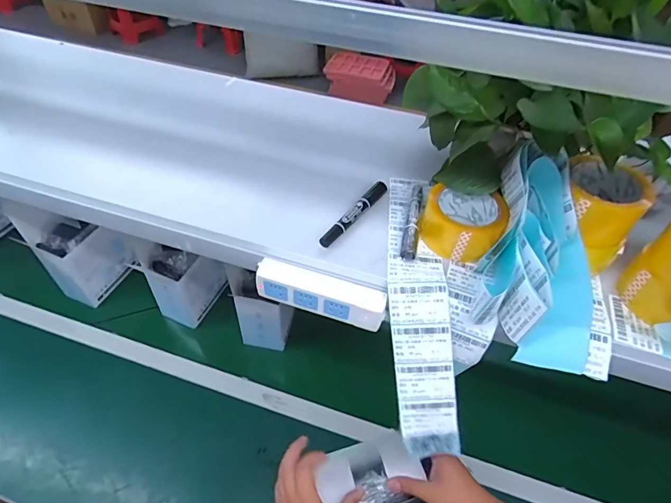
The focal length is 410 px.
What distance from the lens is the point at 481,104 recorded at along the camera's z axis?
487 millimetres

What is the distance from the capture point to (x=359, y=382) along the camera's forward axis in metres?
1.047

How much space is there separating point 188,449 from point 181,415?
2.61 inches

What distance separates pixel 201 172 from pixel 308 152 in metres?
0.189

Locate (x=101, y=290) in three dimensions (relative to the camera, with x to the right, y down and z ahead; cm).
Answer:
(-58.1, 9.5, 101.8)

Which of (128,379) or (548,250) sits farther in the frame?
(128,379)

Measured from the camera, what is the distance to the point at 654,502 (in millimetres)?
893

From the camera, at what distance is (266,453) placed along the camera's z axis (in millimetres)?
824

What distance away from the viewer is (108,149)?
2.441 feet

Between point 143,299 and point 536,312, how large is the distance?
0.980 meters

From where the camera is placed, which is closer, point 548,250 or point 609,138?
point 609,138

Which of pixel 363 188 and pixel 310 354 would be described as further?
pixel 310 354

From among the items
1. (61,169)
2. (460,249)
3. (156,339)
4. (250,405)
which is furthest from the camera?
(156,339)

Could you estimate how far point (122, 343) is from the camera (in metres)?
0.924

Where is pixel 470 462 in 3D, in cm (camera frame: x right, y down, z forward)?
(26.3, 41.1, 81.1)

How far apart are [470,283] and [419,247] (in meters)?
0.083

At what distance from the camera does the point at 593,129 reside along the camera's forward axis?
0.433 metres

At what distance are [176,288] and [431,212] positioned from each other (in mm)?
591

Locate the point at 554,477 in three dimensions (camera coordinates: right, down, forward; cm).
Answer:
(54.1, 55.9, 103.3)

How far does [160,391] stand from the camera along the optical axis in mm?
863

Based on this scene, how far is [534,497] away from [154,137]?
38.53 inches

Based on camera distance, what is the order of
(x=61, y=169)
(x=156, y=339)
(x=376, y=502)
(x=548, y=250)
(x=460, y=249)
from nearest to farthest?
(x=548, y=250)
(x=460, y=249)
(x=376, y=502)
(x=61, y=169)
(x=156, y=339)

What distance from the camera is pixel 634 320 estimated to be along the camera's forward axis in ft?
1.605
